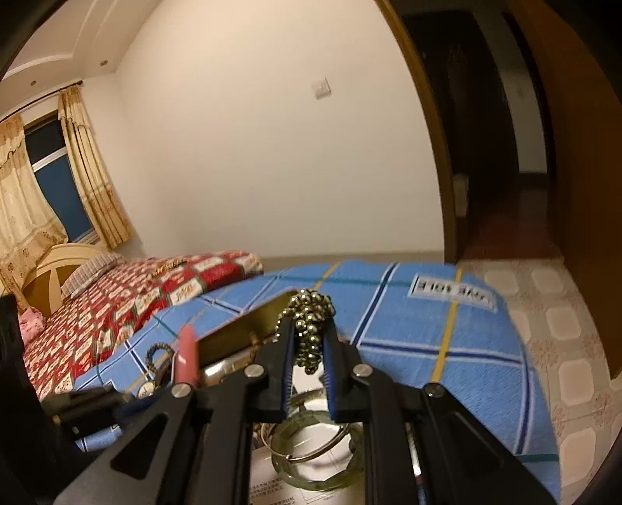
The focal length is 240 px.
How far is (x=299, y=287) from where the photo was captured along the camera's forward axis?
301mm

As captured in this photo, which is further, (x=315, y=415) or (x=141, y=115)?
(x=141, y=115)

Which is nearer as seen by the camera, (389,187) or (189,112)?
(389,187)

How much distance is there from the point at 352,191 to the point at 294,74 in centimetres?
70.1

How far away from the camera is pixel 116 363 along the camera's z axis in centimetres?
27.1

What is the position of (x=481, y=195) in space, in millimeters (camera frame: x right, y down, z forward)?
(1722, -678, 1771)

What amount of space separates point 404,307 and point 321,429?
0.426 feet

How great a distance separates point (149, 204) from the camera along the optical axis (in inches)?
77.45

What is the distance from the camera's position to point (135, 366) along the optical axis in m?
0.27

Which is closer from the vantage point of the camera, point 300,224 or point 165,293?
point 165,293

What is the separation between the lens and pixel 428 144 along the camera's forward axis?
86.5 centimetres

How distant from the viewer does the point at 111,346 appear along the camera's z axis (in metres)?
0.35

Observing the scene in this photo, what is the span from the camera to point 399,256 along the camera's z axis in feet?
4.14

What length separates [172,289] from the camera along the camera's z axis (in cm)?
49.3

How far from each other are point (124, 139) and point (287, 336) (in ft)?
8.71

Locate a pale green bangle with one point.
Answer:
[311,471]

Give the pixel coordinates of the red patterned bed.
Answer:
(116, 295)

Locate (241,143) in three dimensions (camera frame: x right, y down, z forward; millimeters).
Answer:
(-377, -739, 1283)

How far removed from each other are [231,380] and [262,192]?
1461mm
